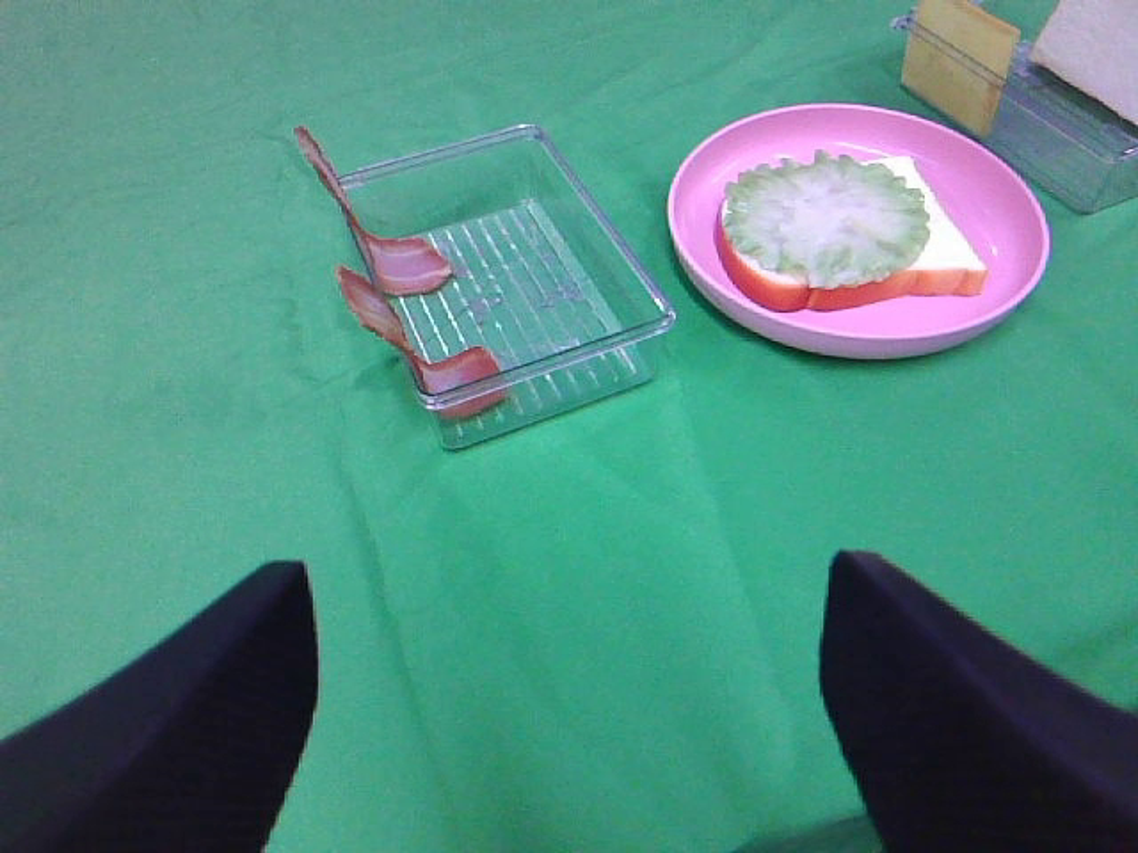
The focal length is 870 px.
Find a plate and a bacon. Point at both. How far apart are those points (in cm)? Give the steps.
Plate: at (989, 203), depth ≈ 52.9 cm
Bacon: at (409, 267), depth ≈ 52.9 cm
Difference across the image ≈ 34.9 cm
Depth difference = 52.9 - 52.9 = 0.0 cm
Straight-line distance = √(difference across the image² + depth difference²) = √(34.9² + 0.0²) = 34.9 cm
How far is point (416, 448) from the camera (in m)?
0.445
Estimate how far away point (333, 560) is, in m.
0.406
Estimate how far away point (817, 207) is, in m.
0.514
